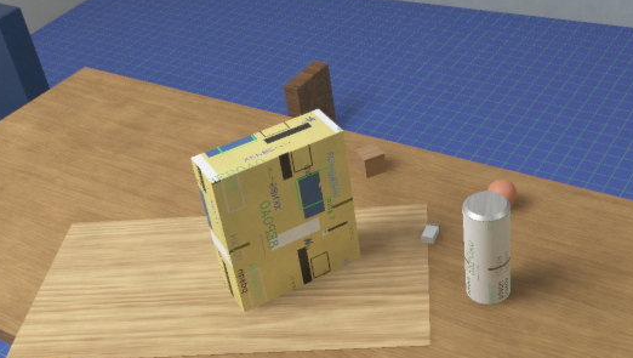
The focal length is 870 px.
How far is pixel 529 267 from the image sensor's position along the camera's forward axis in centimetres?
105.7

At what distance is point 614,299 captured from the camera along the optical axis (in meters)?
0.994

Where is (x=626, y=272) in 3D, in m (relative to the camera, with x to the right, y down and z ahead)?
(0.373, 0.113, 1.026)

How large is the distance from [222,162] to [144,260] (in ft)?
0.852

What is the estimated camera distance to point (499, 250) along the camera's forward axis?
0.964m

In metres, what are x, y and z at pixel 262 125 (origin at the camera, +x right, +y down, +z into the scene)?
(-0.086, -0.085, 1.412)

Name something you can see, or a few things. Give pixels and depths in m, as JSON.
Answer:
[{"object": "box", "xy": [279, 208], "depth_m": 1.010}, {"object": "block", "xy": [370, 160], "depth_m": 1.241}, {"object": "can", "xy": [488, 246], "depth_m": 0.959}]

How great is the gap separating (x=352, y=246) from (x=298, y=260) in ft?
0.245

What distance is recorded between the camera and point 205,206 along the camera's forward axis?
102.7 centimetres

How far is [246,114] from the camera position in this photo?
56.92 inches

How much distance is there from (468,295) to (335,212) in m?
0.188

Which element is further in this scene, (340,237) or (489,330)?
(340,237)

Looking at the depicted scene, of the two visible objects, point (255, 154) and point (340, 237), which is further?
point (340, 237)

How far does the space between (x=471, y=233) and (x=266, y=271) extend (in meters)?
0.252

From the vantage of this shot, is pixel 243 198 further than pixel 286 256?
No

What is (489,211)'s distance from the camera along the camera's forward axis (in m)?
0.944

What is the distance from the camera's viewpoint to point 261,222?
1.008 meters

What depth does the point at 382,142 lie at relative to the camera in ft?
4.350
